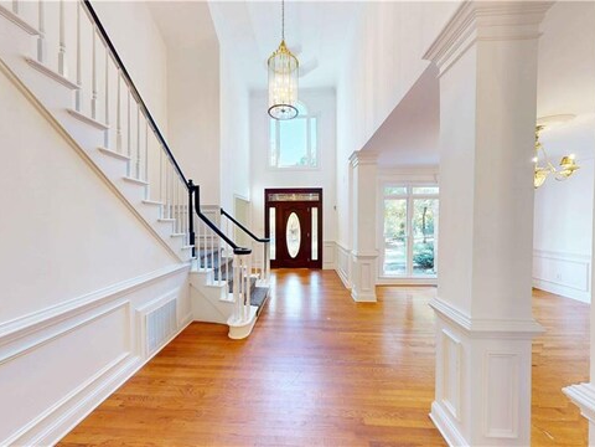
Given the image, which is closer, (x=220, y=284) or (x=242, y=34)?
(x=220, y=284)

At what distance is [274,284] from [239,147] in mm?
3126

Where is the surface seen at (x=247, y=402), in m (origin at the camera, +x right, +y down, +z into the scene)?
(-0.35, 1.24, 1.94)

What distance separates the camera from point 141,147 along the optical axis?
418cm

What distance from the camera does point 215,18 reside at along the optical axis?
14.6ft

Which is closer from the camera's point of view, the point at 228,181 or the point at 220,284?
the point at 220,284

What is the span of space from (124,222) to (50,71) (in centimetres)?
106

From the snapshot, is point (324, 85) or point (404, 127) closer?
point (404, 127)

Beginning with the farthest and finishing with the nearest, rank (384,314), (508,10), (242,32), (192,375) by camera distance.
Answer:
(242,32) → (384,314) → (192,375) → (508,10)

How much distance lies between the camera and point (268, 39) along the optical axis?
530 cm

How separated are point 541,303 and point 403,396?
13.6ft

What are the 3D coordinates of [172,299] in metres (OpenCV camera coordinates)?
(-1.32, 0.81, 2.94)

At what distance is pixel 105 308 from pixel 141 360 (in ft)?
2.30

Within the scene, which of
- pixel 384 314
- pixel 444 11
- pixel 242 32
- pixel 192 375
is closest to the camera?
pixel 444 11

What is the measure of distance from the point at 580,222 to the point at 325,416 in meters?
5.77

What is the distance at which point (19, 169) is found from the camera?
140cm

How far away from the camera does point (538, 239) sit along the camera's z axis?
219 inches

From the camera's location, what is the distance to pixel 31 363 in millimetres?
1479

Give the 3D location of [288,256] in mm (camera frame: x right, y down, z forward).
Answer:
(-256, 875, 7431)

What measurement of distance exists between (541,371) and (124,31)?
19.9 feet

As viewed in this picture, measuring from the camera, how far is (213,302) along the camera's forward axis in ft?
11.0

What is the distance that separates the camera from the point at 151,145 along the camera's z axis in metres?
4.50

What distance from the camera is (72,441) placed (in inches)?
62.6
